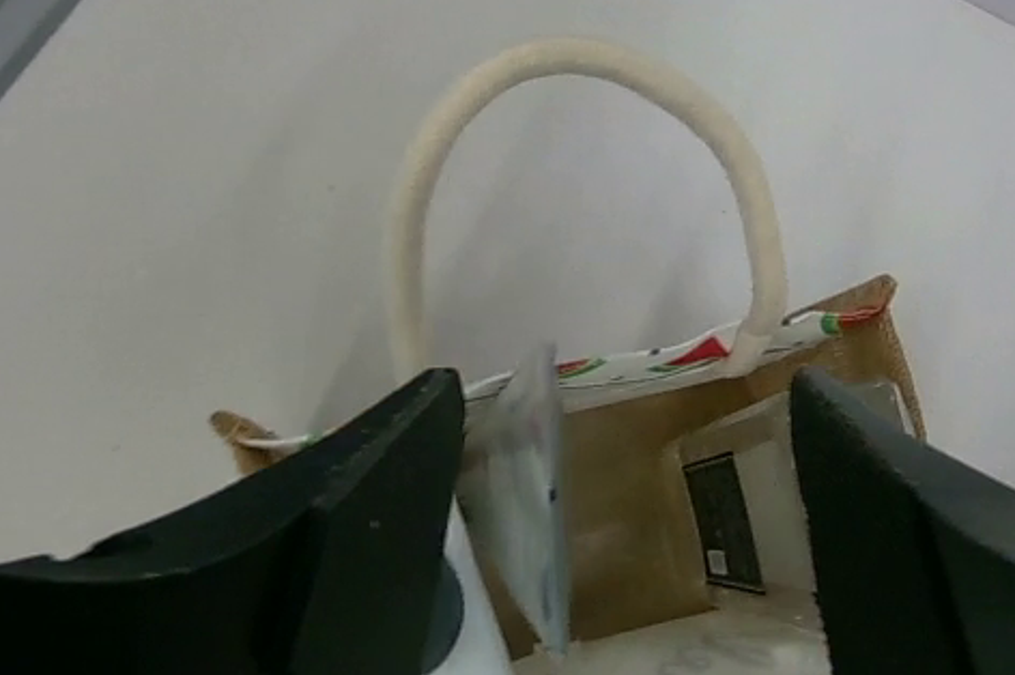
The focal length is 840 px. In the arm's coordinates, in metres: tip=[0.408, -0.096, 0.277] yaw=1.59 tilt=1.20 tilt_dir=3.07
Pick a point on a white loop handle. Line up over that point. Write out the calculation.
White loop handle: pixel (667, 87)
Where the gripper would land: (565, 438)
Offset right in the image ~ 0.022 m
Offset up in the image ~ 0.088 m
Image right, in the arm's axes = (cos(yaw), sin(yaw)) = (cos(1.59), sin(1.59)) = (-0.019, 1.000)
Image up, in the arm's axes = (-sin(yaw), cos(yaw)) = (-1.000, -0.019)
Move = offset right * image right + offset up * image up = 0.022 * (-0.019, 1.000) + 0.088 * (-1.000, -0.019) = (-0.088, 0.020) m
Target = tip + move = (0.408, -0.096) + (-0.088, 0.020) = (0.320, -0.076) m
Distance to move = sqrt((-0.088)**2 + 0.020**2) = 0.090 m
Lined up before moving (within 0.02 m)? 0.090 >= 0.02, so no
